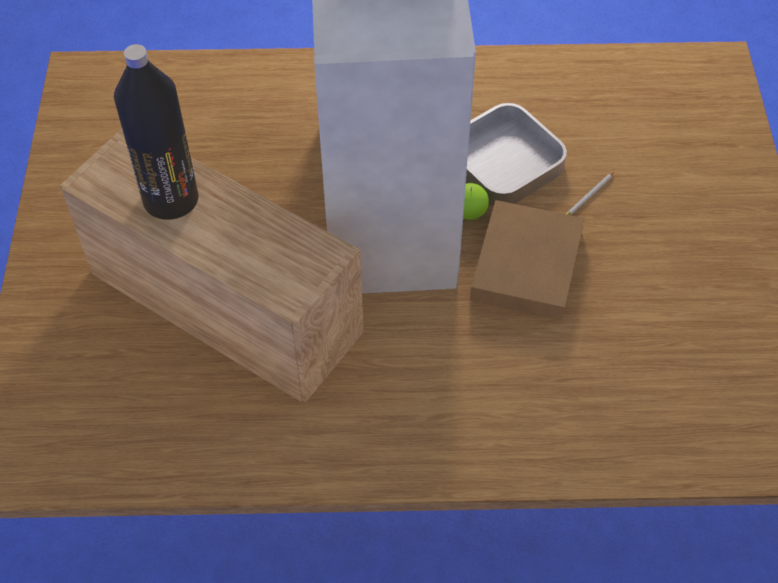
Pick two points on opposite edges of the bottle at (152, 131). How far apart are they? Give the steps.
Real span ~ 8.6 cm
Edges: (125, 139), (183, 123)
Span in pixels = sqrt((183 - 125)**2 + (139 - 123)**2) = 60 px
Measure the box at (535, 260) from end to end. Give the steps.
Real span ~ 15.9 cm
Edges: (481, 249), (573, 269)
Span in pixels = sqrt((573 - 481)**2 + (269 - 249)**2) = 94 px
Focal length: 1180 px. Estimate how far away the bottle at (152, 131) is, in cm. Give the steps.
Distance = focal length * real span / span in pixels = 1180 * 8.6 / 60 = 169.1 cm
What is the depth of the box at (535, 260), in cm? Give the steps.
Distance = focal length * real span / span in pixels = 1180 * 15.9 / 94 = 199.6 cm
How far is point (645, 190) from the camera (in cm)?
216.3
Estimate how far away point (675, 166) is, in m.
2.19
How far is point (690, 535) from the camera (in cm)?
245.9
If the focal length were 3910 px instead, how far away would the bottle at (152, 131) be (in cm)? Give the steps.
Distance = focal length * real span / span in pixels = 3910 * 8.6 / 60 = 560.4 cm
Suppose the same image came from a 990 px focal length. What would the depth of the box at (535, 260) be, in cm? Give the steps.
Distance = focal length * real span / span in pixels = 990 * 15.9 / 94 = 167.5 cm
